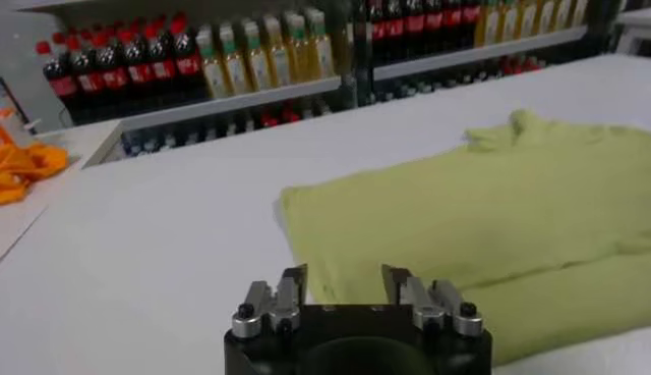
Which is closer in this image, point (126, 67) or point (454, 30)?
point (126, 67)

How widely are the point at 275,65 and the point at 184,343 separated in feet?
3.168

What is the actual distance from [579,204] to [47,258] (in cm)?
62.8

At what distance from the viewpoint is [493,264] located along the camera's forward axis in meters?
0.315

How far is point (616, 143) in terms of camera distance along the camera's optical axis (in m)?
0.464

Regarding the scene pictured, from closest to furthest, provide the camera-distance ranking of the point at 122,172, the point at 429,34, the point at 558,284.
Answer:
the point at 558,284, the point at 122,172, the point at 429,34

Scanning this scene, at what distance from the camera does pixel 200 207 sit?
45.7cm

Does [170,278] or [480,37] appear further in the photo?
[480,37]

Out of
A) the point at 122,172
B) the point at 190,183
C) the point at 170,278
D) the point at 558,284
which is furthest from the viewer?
the point at 122,172

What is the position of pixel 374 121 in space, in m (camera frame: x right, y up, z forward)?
(0.091, 0.131, 0.620)

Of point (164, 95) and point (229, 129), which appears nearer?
point (164, 95)

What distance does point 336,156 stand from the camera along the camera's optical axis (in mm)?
528

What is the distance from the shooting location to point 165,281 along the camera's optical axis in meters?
0.350

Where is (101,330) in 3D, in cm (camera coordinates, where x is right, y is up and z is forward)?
(-20.8, -12.7, 30.8)

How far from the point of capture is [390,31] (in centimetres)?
112.6

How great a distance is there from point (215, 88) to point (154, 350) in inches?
37.06

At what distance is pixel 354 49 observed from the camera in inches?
40.06

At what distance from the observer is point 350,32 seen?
3.245 ft

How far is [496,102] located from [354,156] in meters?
0.321

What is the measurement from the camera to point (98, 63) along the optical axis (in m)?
0.966

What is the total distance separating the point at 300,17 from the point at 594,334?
1081 millimetres

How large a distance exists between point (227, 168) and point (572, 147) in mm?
512

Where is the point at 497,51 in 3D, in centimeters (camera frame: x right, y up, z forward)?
(63.3, 51.7, 122.2)
